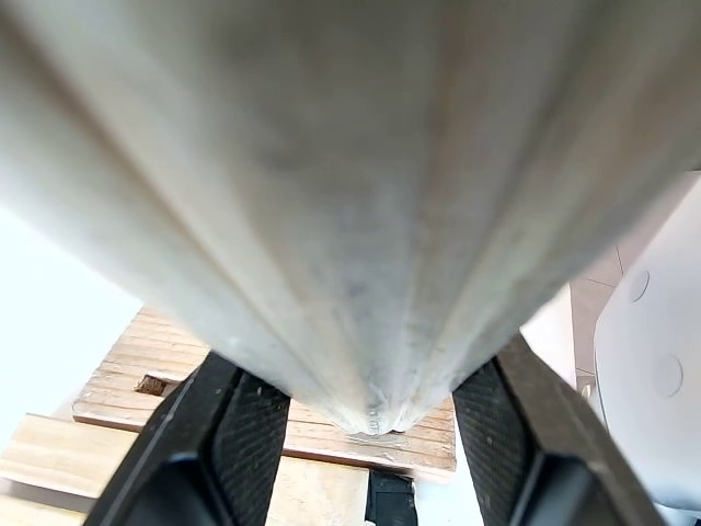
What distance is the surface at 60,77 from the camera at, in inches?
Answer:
1.4 inches
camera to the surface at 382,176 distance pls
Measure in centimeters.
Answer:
4.0 centimeters
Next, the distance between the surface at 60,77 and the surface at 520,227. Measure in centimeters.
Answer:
5.8 centimeters
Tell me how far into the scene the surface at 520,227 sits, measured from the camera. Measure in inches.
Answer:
1.8 inches
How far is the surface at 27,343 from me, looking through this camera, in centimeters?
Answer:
26.4 centimeters
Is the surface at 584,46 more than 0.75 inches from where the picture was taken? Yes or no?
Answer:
Yes
